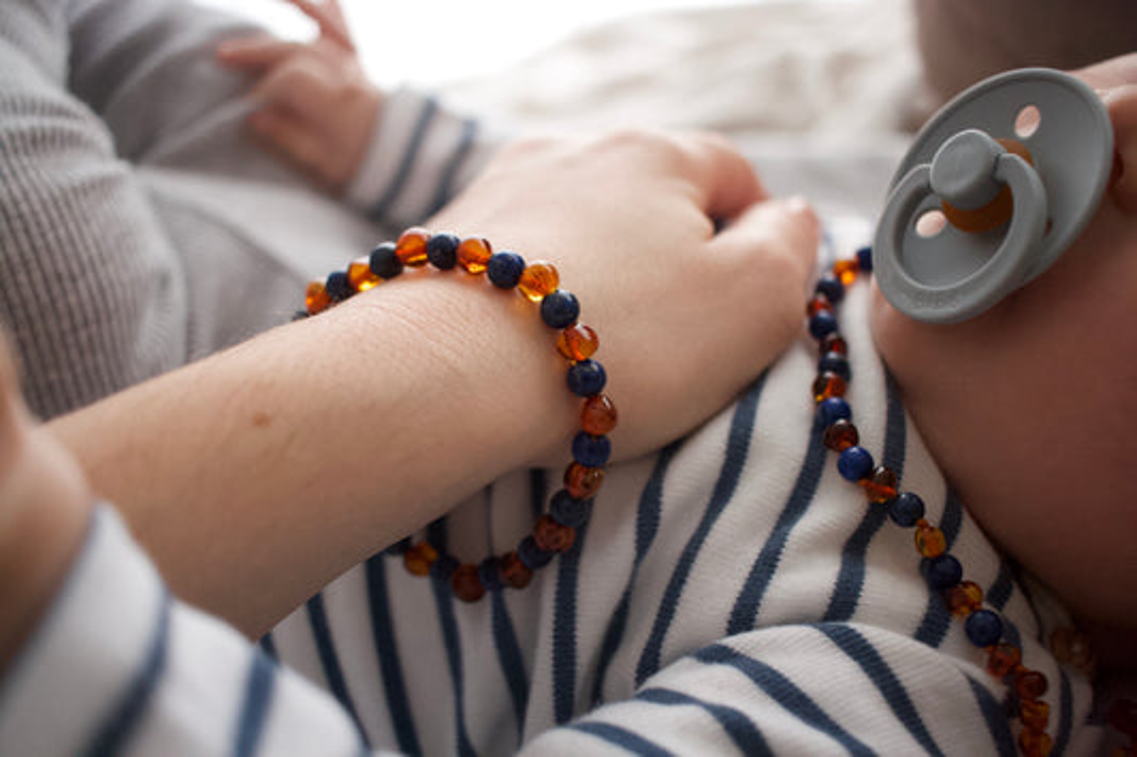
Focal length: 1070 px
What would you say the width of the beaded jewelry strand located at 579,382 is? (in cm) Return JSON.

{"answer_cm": 6.0}

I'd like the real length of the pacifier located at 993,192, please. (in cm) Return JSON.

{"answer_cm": 4.8}

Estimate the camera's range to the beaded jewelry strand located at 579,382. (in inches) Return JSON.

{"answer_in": 7.1}

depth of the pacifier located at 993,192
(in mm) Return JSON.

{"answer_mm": 175}

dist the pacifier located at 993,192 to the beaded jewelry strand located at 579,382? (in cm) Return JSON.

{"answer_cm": 7.4}

